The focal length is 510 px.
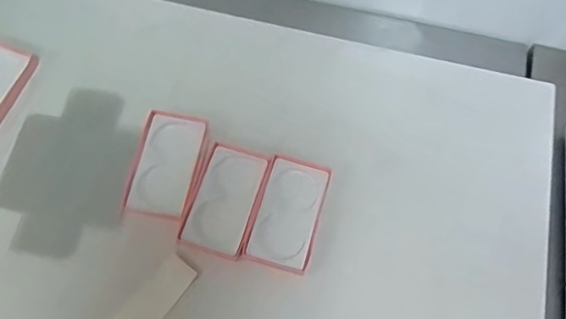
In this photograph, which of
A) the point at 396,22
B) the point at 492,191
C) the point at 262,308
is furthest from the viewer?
the point at 396,22

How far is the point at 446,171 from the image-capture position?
2.276ft

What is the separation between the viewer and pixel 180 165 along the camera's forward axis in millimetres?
699

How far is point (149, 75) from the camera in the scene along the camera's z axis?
0.73 metres

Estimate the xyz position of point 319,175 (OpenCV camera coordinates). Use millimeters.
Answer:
(49, 21, 673)

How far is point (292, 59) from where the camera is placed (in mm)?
714

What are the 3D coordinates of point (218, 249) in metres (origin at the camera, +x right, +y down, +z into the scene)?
(-0.081, 0.112, 0.638)

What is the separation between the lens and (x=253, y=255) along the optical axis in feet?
2.09

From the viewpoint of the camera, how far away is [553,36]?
787 mm

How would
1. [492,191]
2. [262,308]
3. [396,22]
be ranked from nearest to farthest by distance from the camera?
[262,308]
[492,191]
[396,22]

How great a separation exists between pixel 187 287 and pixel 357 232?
22.8cm

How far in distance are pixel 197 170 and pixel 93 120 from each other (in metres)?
0.18

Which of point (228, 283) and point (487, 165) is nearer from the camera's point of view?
point (228, 283)

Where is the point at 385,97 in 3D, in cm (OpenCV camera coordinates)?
(14.1, -8.6, 70.5)

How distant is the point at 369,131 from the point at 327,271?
0.649 ft

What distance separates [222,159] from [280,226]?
0.12 metres

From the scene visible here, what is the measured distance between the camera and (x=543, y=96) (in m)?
0.73

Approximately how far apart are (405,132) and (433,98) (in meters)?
0.07

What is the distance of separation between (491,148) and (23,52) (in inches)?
26.66

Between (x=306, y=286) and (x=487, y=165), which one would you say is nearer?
(x=306, y=286)

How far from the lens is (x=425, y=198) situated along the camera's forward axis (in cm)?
68.9

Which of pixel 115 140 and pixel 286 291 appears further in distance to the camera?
pixel 115 140

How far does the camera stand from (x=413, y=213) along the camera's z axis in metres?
0.68
